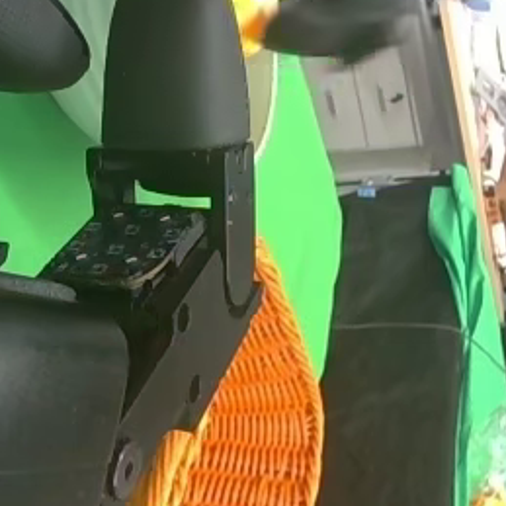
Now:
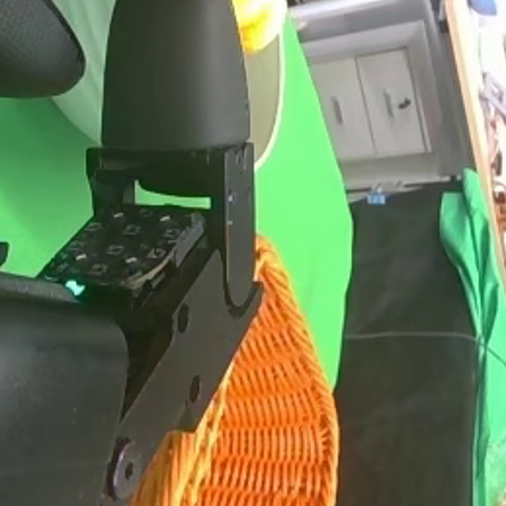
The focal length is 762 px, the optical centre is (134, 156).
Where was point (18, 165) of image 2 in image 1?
[21, 162]
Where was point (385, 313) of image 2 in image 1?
[372, 304]
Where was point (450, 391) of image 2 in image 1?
[434, 381]
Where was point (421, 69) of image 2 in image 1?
[414, 64]
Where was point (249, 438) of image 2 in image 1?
[237, 424]
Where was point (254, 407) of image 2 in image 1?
[243, 394]
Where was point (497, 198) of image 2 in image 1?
[486, 192]
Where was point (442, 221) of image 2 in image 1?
[430, 215]
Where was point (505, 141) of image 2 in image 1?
[495, 136]
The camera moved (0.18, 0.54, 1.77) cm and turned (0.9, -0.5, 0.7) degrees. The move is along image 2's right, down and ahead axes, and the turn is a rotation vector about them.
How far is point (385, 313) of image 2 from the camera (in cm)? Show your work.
In image 1: (372, 304)
Lens distortion: small
Without the rotation = (372, 304) rotated by (-0.9, 0.5, -0.7) degrees = (382, 314)
Shift in x = 382 - 385 = -3 px, too small to triangulate
Estimated depth ≈ 111.6 cm
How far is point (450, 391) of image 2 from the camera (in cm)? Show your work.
In image 1: (434, 381)
Lens distortion: small
Without the rotation = (434, 381) rotated by (-0.9, 0.5, -0.7) degrees = (446, 391)
Shift in x = 446 - 450 = -4 px, too small to triangulate
Estimated depth ≈ 98.5 cm
